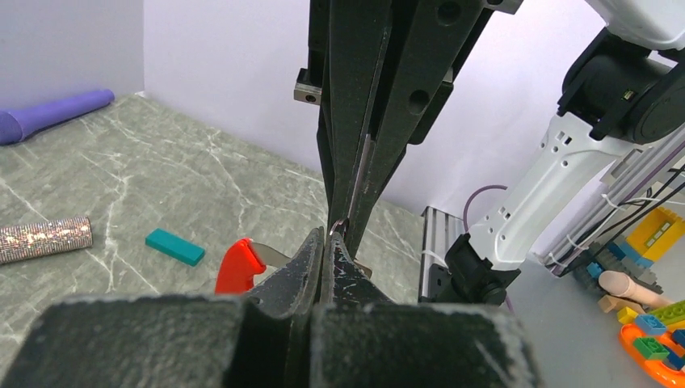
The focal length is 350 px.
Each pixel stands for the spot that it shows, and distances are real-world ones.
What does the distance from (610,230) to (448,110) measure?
41.8 centimetres

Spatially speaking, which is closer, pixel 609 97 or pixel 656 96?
pixel 656 96

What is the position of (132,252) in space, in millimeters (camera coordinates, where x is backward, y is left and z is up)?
(-459, 277, -75)

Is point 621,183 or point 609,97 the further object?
point 621,183

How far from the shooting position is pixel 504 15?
567 mm

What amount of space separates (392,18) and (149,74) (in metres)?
0.831

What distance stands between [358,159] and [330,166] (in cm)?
3.2

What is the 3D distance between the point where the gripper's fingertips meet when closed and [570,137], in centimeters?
32.2

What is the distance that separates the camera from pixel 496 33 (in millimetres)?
583

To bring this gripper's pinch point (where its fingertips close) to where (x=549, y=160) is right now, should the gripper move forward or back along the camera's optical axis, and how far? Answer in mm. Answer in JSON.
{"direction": "forward", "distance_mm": 222}

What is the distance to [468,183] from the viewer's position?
737 millimetres

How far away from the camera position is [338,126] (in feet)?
0.460

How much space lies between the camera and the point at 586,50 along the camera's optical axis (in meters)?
0.341

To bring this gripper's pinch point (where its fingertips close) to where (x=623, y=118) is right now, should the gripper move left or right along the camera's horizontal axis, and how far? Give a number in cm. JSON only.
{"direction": "right", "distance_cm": 25.9}

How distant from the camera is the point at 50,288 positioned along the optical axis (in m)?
0.389

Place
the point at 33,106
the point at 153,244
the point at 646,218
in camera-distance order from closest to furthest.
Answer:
the point at 153,244 < the point at 33,106 < the point at 646,218

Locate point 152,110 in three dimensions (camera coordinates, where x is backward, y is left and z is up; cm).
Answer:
(-74.1, 40.5, 18.3)

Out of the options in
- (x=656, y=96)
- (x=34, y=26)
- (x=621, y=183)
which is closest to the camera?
(x=656, y=96)

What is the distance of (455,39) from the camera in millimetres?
120

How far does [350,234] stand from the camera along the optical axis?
15.7 cm

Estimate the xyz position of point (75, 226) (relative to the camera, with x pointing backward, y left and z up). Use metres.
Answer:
(-0.420, 0.324, -0.037)

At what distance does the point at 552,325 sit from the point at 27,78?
0.970m

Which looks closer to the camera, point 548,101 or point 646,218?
point 548,101

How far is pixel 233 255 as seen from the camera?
0.185 meters

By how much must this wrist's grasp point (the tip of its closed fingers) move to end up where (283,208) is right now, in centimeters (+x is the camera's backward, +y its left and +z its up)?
(-47.6, 9.9, -0.6)

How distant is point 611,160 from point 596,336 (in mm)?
444

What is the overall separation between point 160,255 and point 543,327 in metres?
0.621
